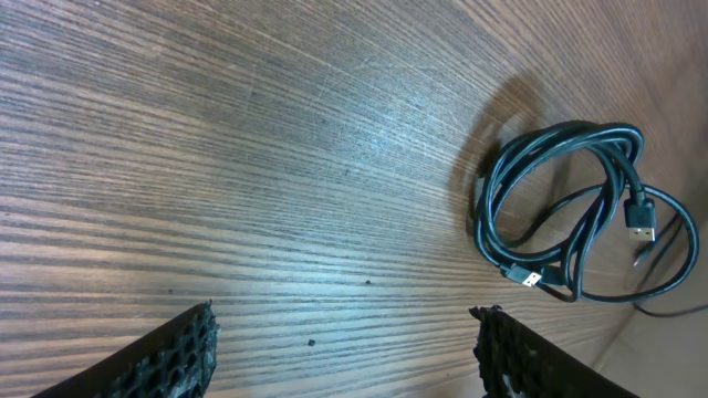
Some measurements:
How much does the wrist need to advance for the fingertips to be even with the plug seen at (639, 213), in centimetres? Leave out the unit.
12.1
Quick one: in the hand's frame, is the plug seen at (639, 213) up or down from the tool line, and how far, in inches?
down by 1.2
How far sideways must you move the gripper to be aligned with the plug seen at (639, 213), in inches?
right by 6.9
